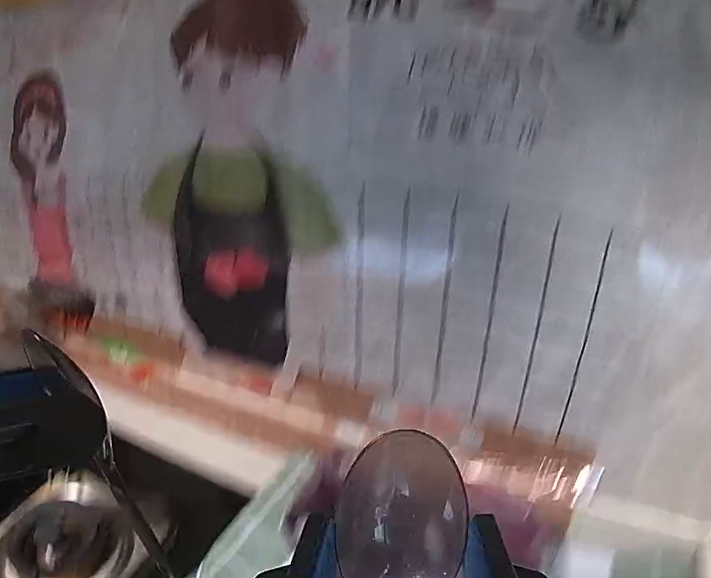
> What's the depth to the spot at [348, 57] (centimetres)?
38.6 centimetres
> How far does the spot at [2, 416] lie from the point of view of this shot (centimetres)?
10.1 centimetres
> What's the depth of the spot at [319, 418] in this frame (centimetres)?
52.8 centimetres
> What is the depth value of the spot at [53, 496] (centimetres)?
45.5 centimetres
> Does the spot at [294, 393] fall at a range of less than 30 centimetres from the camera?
No
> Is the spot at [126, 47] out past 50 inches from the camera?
No
